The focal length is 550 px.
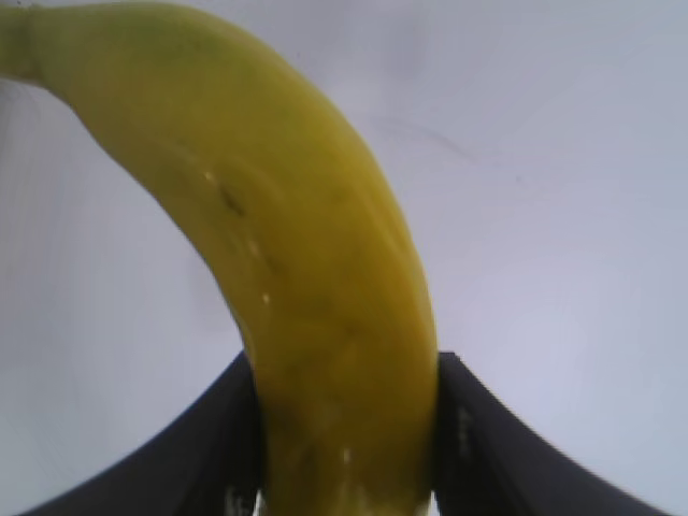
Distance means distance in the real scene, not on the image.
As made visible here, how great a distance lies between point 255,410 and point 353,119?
0.171 metres

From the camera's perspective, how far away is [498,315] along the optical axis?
26.1 centimetres

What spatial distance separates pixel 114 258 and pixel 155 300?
0.027 metres

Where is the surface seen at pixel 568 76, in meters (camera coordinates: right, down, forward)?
(0.094, -0.073, 0.239)

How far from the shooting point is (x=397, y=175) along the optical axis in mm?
249

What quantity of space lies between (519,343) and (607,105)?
0.113m

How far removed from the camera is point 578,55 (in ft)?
0.779

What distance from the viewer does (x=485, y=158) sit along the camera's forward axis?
0.247 m

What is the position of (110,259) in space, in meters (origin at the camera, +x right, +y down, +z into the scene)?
(-0.111, 0.006, 0.259)

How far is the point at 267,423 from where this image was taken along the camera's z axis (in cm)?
9.5

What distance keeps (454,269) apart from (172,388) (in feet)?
0.483

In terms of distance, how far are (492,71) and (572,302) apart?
0.364 feet

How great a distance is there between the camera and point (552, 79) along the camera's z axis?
240mm

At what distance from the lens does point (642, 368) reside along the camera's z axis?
0.259m

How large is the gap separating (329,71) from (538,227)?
116mm

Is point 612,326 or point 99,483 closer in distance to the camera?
point 99,483

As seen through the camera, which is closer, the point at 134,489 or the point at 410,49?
the point at 134,489

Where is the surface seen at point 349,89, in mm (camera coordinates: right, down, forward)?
(1, -68, 242)

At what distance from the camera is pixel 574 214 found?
25.0 cm

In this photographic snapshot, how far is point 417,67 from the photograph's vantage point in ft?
0.789

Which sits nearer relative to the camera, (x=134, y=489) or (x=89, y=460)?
(x=134, y=489)
